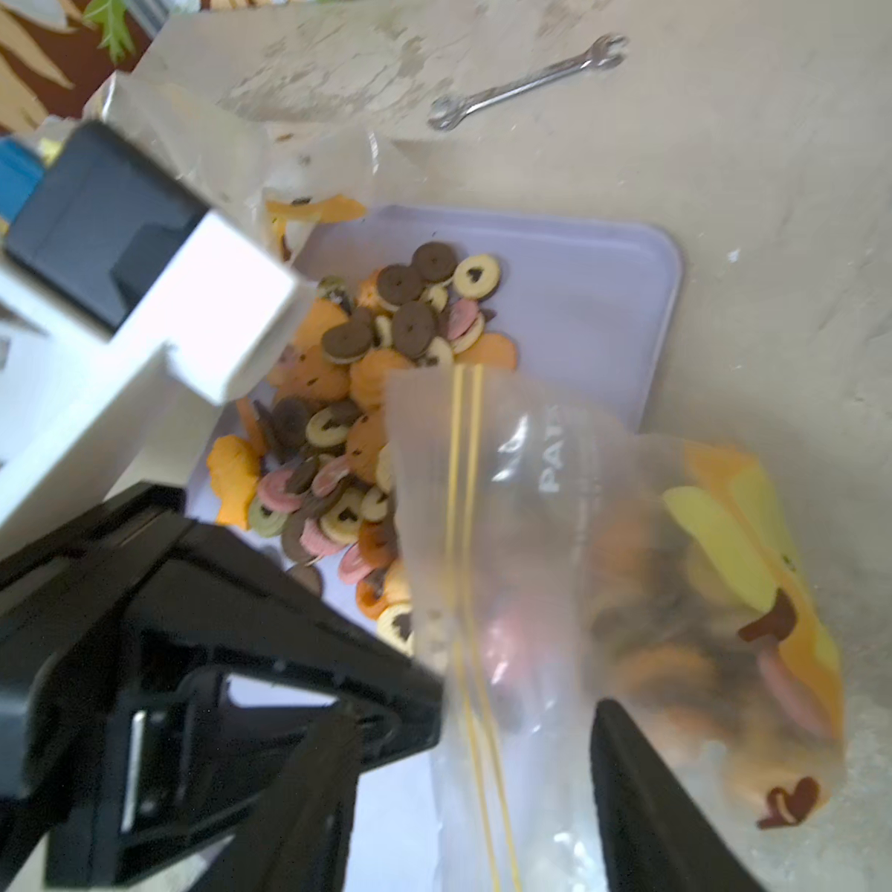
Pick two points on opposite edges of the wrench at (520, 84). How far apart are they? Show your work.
Real size ~ 15.5 cm
Edge pixels: (428, 120), (626, 44)
Apparent size = sqrt((626 - 428)**2 + (120 - 44)**2) = 212 px
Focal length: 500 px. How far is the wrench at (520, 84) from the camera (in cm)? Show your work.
Depth = focal length * real size / apparent size = 500 * 15.5 / 212 = 36.6 cm
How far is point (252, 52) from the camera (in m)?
0.526
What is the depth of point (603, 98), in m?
0.354
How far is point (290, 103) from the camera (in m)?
0.472
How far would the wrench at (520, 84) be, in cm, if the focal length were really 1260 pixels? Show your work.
Depth = focal length * real size / apparent size = 1260 * 15.5 / 212 = 92.1 cm
